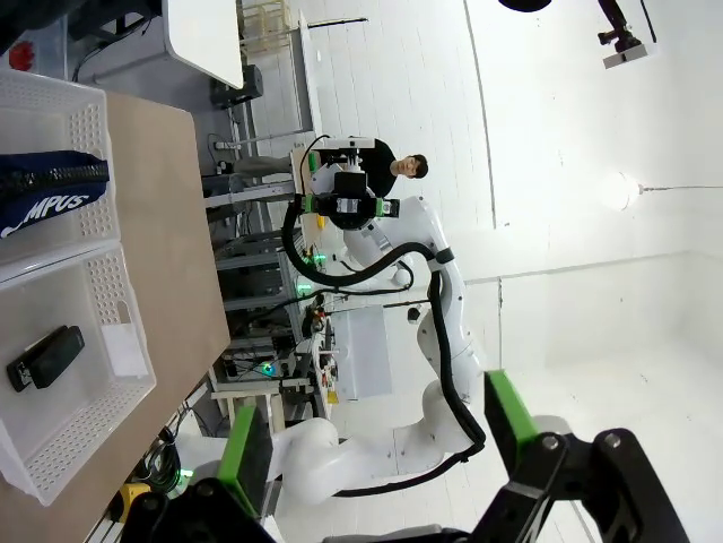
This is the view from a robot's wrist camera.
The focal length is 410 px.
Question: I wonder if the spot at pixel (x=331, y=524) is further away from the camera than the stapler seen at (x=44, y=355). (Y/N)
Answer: Y

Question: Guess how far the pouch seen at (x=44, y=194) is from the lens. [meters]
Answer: 0.323

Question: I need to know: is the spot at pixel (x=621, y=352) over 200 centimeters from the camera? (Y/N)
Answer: Y

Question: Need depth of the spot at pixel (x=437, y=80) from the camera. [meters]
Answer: 3.254

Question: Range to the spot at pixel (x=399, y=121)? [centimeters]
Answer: 336.9

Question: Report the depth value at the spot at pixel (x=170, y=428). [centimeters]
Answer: 85.8

